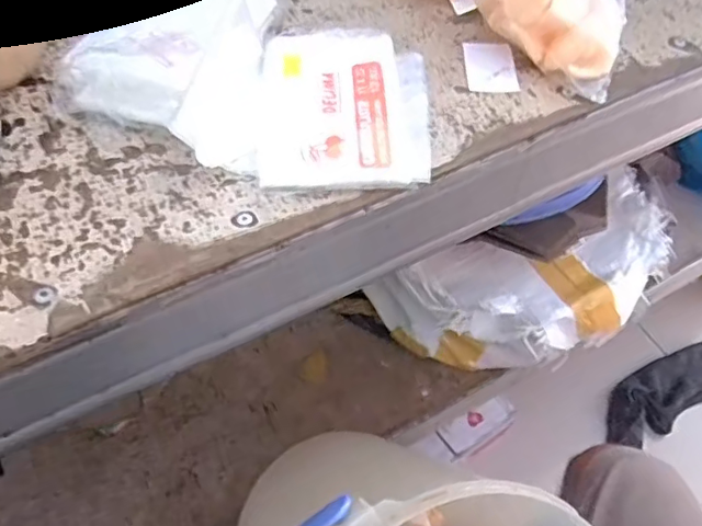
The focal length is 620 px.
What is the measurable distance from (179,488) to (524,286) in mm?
411

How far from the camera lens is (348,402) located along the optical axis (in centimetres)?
70.0

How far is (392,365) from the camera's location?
2.358 ft

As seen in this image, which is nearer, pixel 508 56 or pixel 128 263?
pixel 128 263

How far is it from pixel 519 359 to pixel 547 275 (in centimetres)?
10.7

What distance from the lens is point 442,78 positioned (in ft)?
1.291

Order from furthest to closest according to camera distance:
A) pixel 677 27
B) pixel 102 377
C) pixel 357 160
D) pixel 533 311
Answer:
pixel 533 311, pixel 102 377, pixel 677 27, pixel 357 160

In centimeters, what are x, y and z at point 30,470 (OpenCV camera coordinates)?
(-33.4, 21.6, 64.3)

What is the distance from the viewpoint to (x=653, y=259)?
2.108ft

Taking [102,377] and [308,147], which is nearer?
[308,147]

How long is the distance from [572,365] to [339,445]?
0.834 m

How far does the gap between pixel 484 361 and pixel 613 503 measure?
19.0 centimetres

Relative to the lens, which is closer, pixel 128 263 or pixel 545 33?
pixel 128 263

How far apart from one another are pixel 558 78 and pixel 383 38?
114 millimetres

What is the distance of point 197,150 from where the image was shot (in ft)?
1.068

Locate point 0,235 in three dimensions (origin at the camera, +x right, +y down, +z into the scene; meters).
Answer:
(-0.177, -0.014, 0.313)

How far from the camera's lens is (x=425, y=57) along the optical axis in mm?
403

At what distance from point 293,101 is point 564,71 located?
0.169 m

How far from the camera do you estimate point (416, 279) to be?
23.66 inches

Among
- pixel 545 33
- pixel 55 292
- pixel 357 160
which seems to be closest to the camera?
pixel 55 292

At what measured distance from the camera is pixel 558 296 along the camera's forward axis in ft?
2.009

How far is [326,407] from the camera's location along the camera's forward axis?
0.698 m

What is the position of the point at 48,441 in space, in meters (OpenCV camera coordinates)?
(-0.322, 0.190, 0.660)
